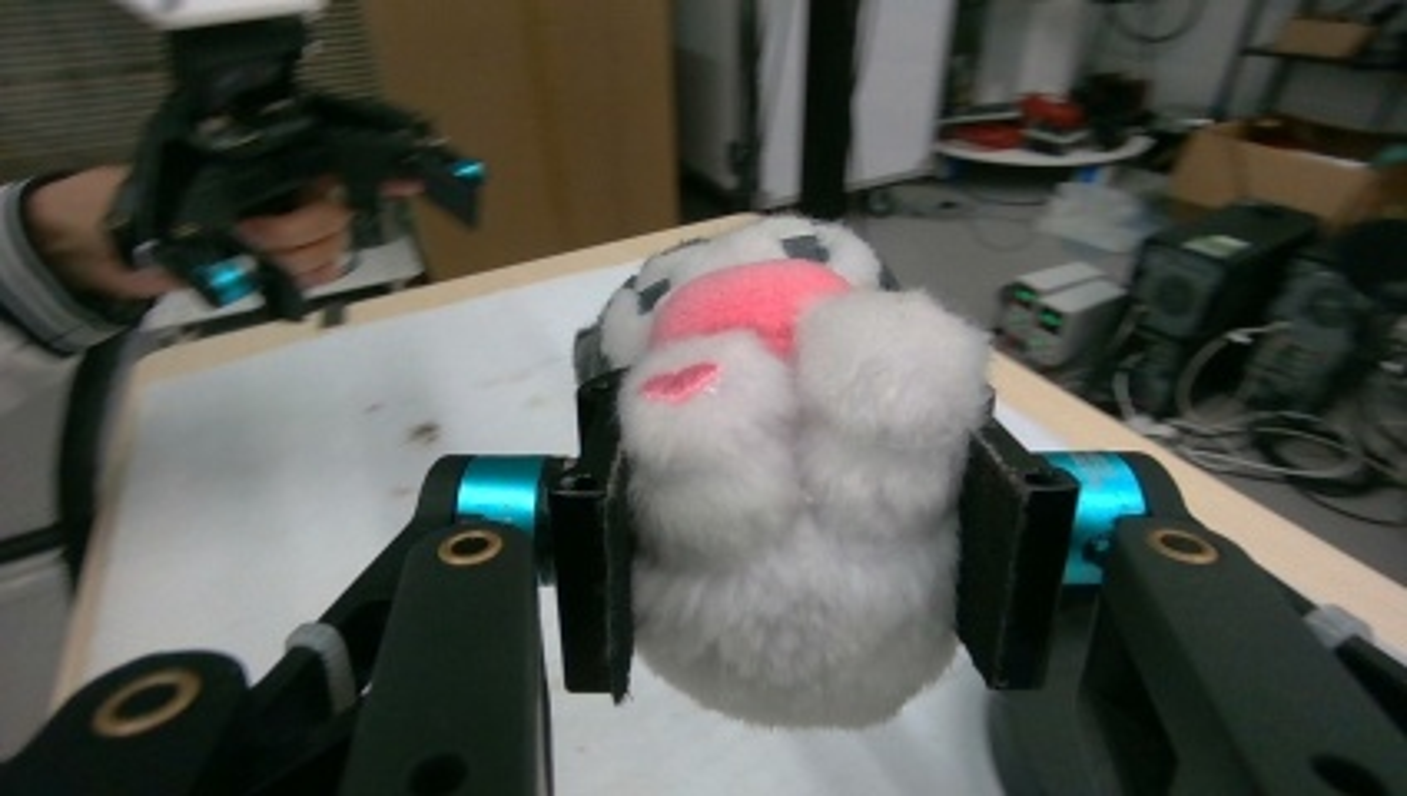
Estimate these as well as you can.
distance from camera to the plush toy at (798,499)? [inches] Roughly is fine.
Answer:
It's about 3 inches away.
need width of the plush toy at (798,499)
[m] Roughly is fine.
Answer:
0.04 metres
